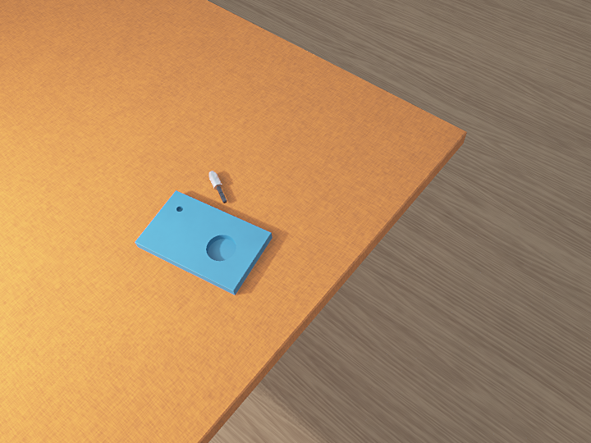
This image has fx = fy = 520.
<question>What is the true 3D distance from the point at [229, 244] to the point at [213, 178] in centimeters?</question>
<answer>11.2 cm</answer>
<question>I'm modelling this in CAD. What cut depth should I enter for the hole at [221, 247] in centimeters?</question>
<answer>1.1 cm</answer>
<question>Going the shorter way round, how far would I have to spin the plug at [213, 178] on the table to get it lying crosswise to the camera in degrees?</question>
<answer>66°</answer>
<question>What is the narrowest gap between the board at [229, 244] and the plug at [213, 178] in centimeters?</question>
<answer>1.6 cm</answer>
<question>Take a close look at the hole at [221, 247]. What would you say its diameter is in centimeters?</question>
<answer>4.0 cm</answer>
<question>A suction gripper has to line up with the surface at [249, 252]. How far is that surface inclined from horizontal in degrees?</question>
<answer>0°</answer>
